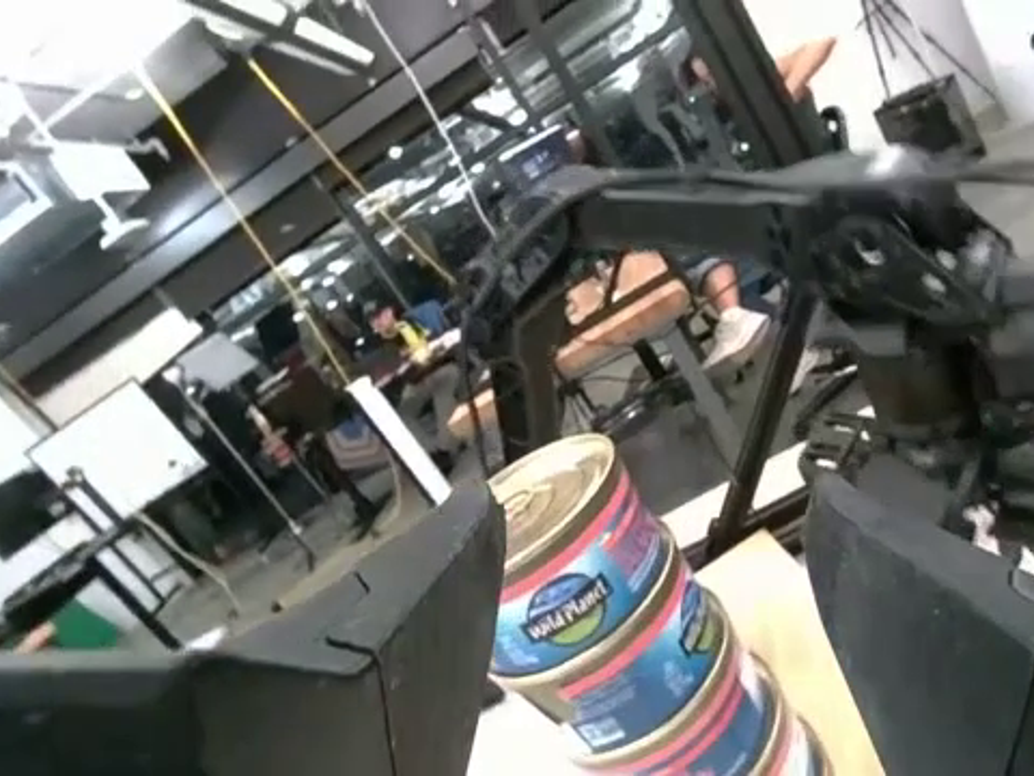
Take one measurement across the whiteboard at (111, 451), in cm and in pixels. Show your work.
Actual size ≈ 65.2 cm
Edges: (84, 413), (147, 503)
Size in the image = √((147 - 84)² + (503 - 413)²) = 110 px
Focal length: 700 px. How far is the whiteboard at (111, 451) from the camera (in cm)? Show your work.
Depth = focal length × actual size / size in the image = 700 × 65.2 / 110 = 414.9 cm
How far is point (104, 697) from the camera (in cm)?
3.5
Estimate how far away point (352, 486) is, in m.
5.034
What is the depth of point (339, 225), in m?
4.462
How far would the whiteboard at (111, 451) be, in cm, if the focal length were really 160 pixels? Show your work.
Depth = focal length × actual size / size in the image = 160 × 65.2 / 110 = 94.8 cm
